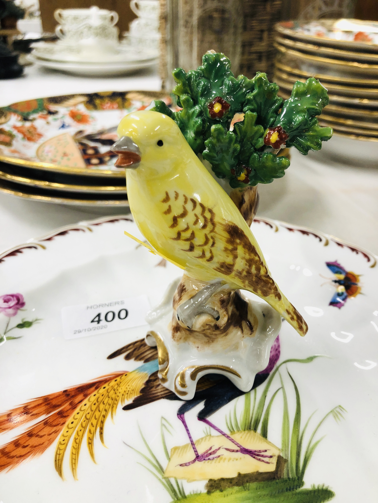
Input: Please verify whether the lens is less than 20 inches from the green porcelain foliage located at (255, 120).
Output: yep
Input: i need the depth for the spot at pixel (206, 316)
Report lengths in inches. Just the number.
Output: 11.6
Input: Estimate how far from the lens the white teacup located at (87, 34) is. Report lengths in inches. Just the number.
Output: 31.8
